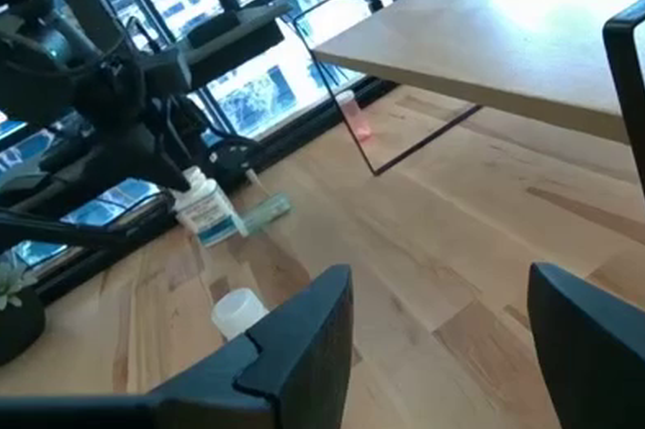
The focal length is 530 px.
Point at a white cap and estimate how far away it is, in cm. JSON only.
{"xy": [241, 308], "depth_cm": 35.0}
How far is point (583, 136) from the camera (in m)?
0.467
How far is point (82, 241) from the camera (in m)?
0.671
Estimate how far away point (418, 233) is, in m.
0.450
